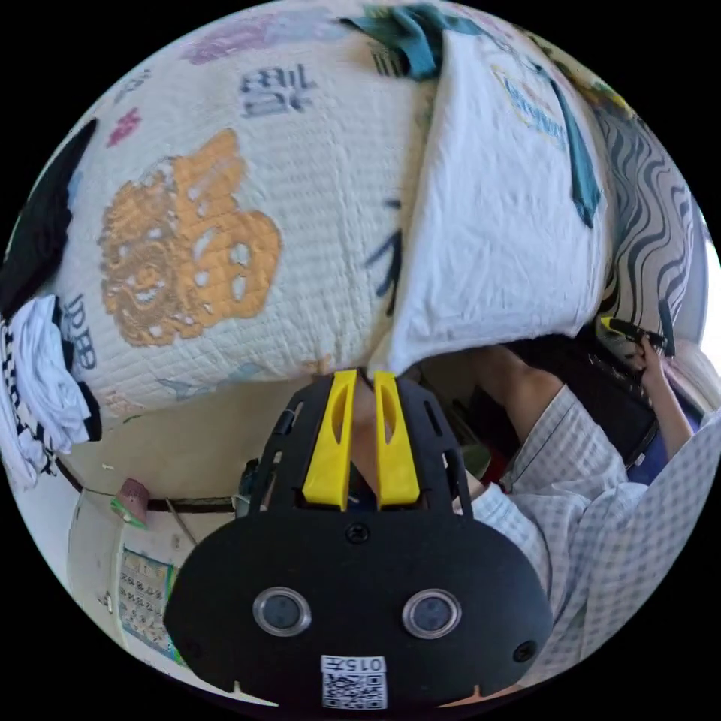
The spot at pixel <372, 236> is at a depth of fifteen centimetres.
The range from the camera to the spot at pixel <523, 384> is forty-two centimetres.
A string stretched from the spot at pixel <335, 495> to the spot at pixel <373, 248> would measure seventeen centimetres.
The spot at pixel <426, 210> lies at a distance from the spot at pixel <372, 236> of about five centimetres.
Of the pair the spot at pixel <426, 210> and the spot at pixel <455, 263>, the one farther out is the spot at pixel <455, 263>.
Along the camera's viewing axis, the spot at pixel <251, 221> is twelve centimetres out.
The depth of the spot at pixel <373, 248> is sixteen centimetres.
